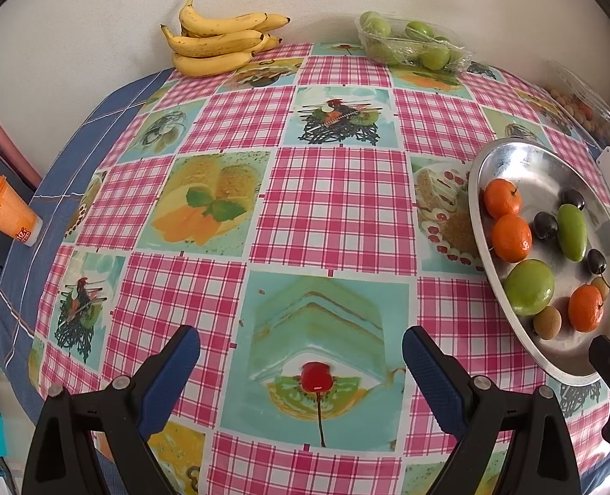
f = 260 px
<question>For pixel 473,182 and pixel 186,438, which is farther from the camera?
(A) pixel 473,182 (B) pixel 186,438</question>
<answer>A</answer>
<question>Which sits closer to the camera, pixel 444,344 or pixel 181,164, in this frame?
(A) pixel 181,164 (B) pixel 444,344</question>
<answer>B</answer>
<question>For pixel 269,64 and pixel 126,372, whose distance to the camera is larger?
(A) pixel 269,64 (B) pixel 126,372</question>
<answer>A</answer>
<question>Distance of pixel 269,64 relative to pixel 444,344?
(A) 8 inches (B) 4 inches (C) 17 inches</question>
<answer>C</answer>
